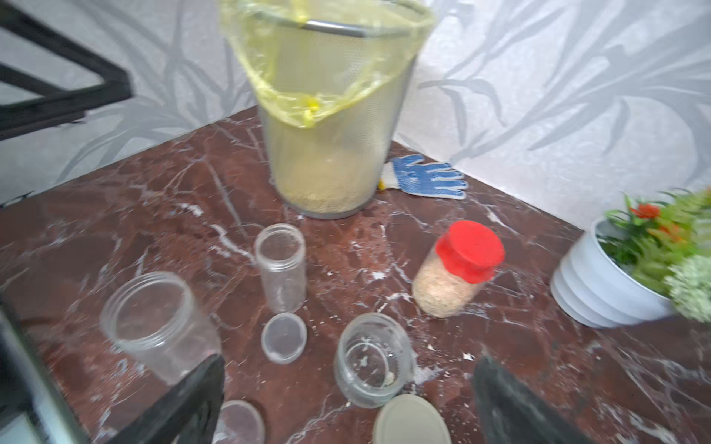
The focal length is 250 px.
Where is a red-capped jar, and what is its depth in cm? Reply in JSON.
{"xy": [465, 256], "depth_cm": 27.7}
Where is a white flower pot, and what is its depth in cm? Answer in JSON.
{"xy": [596, 292], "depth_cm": 33.8}
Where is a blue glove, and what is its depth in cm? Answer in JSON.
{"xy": [430, 179], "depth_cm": 57.3}
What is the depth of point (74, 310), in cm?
32.3
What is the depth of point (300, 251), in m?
0.279
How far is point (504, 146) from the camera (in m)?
0.565
